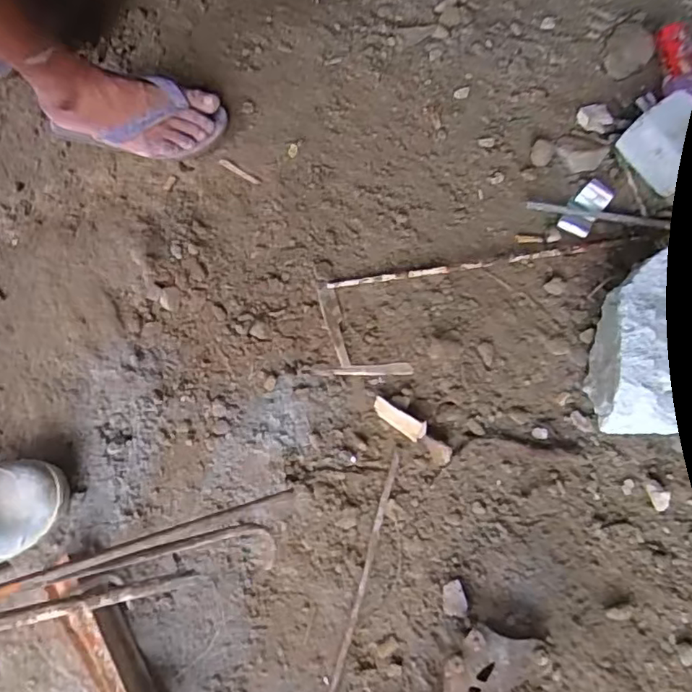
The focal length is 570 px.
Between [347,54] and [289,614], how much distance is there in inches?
30.72

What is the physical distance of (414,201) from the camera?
30.16 inches

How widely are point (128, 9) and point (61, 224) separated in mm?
406

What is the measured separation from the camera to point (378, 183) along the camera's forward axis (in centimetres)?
77.9

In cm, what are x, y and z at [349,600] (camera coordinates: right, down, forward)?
(0.3, 26.6, 59.6)

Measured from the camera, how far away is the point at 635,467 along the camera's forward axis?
633mm

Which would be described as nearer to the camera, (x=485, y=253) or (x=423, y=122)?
(x=485, y=253)

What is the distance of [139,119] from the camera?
78.3 cm

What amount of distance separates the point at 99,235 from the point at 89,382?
0.207m

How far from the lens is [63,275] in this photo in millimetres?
734

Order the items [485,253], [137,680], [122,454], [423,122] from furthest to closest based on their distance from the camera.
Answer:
[423,122] → [485,253] → [122,454] → [137,680]

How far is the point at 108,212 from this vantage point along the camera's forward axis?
785 millimetres

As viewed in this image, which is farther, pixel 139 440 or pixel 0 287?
pixel 0 287

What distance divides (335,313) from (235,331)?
12.7 cm

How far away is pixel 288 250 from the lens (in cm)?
74.5

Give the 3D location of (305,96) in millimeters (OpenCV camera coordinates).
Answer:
(-59, -370, 846)

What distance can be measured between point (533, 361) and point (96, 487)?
0.523 meters

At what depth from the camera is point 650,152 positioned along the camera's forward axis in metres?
0.734

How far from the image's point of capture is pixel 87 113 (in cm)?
77.8

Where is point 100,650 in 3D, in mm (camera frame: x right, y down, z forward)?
(-234, 290, 542)

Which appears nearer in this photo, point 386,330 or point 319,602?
point 319,602

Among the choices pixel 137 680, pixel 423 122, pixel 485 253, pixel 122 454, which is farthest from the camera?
pixel 423 122

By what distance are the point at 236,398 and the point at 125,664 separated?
0.960ft
